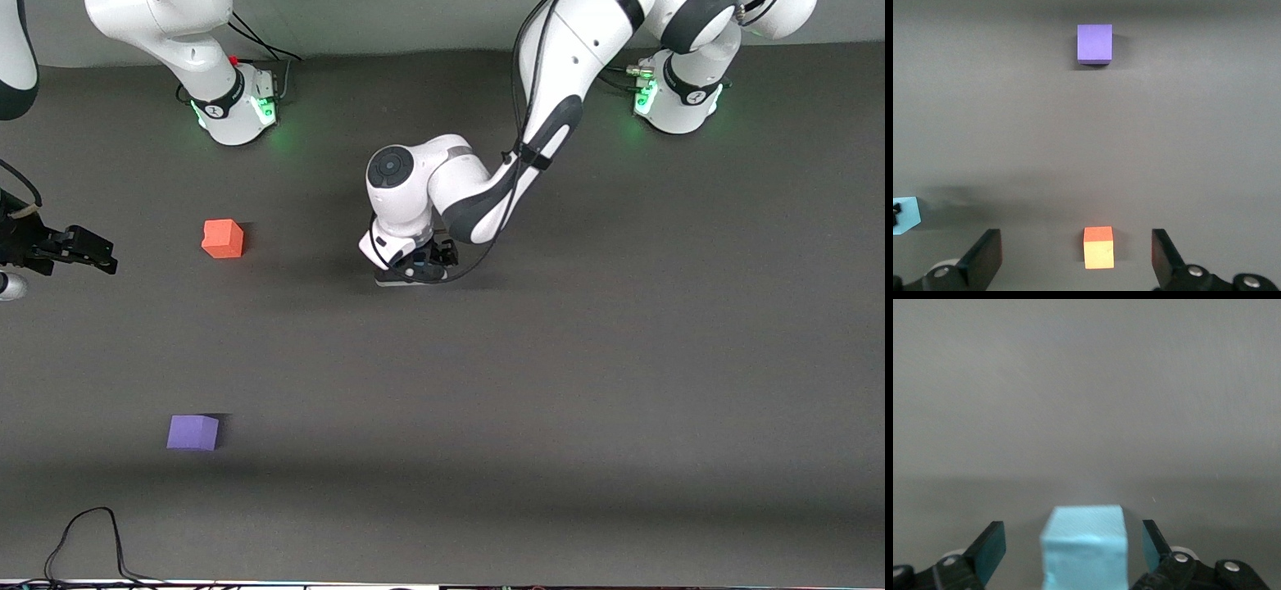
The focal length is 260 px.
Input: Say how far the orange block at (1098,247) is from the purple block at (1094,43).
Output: Roughly 39.5 cm in a straight line.
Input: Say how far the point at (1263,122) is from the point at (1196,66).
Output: Roughly 18.6 cm in a straight line.
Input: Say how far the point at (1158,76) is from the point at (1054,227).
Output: Roughly 39.8 cm in a straight line.
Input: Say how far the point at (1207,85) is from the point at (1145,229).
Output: Roughly 33.7 cm in a straight line.
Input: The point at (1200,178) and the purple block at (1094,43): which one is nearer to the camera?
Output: Looks like the purple block at (1094,43).
